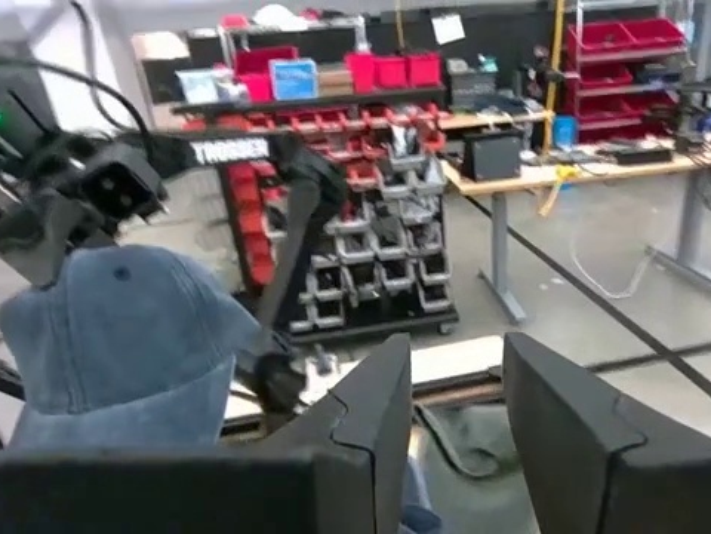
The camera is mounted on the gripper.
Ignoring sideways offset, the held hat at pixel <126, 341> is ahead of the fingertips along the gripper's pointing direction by 18.2 cm.
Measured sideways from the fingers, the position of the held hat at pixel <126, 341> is 19.8 cm left.
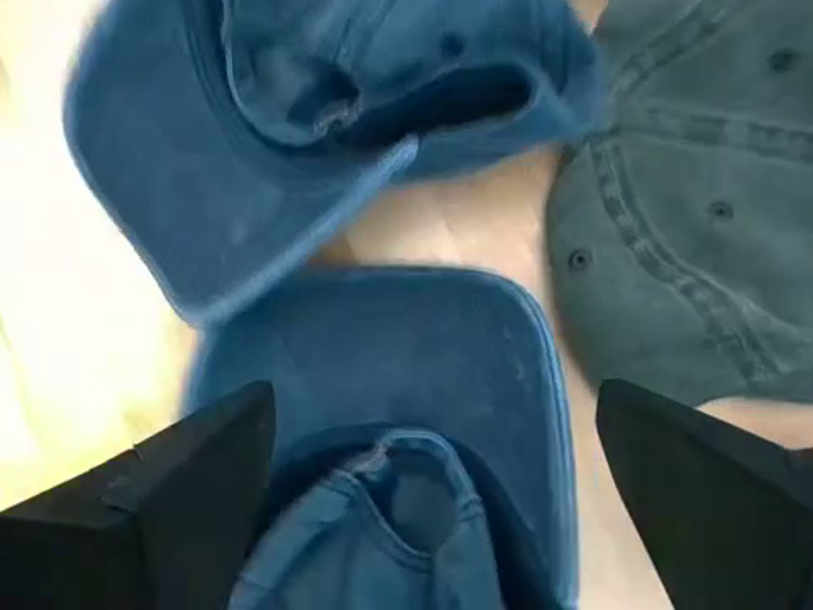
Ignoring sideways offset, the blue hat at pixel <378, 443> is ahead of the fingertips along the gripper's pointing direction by 10.7 cm.
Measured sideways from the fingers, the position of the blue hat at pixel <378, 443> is 1.1 cm left.
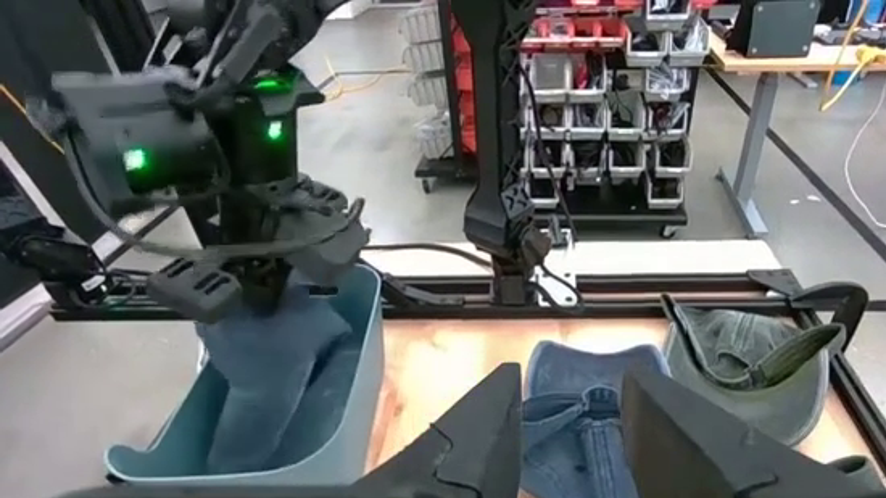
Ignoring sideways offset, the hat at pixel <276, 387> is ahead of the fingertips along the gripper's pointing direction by 30.6 cm.
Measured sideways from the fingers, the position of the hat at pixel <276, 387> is 22.7 cm left.
